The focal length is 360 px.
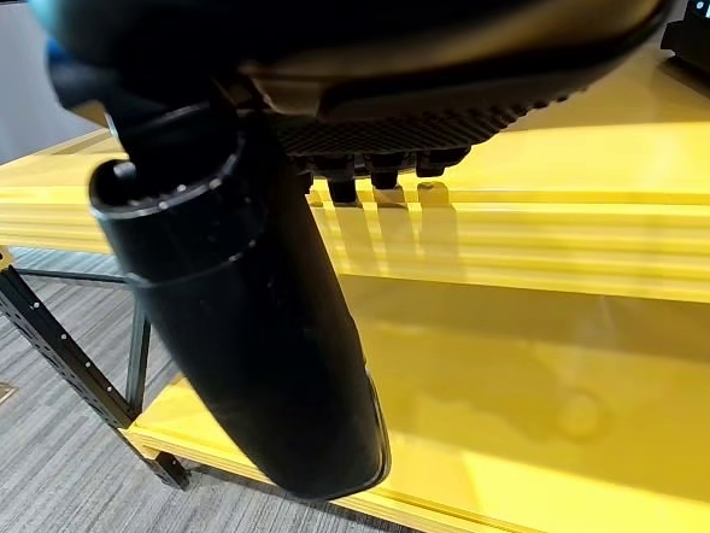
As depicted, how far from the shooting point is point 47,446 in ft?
2.892

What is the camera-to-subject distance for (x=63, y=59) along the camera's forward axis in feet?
0.164

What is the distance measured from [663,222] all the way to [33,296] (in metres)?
0.621

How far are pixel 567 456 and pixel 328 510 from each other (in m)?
0.432

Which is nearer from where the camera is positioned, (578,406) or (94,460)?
(578,406)

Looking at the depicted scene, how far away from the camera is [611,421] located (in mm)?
385

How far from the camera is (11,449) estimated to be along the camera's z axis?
89.5cm

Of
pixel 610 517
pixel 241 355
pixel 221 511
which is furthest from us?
pixel 221 511

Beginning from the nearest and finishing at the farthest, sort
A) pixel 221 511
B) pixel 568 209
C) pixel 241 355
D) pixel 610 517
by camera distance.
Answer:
1. pixel 241 355
2. pixel 568 209
3. pixel 610 517
4. pixel 221 511

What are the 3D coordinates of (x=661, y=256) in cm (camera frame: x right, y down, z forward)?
(11.2, -0.4, 13.2)

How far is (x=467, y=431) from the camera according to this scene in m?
0.404

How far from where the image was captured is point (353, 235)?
0.561ft

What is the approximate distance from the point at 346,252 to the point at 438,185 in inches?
2.07

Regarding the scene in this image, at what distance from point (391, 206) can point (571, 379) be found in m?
0.399

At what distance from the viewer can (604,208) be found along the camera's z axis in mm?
132

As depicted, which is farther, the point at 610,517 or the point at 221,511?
the point at 221,511

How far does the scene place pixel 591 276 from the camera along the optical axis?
14.4 cm

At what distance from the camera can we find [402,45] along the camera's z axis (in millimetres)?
48

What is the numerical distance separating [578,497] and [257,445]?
40.4 cm

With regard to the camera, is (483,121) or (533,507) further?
(533,507)

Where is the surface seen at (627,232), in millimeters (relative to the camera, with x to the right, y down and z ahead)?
(99, -12, 132)

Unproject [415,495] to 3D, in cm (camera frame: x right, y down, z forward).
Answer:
(6.3, 23.5, 36.4)

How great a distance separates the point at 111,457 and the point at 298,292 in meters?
1.028
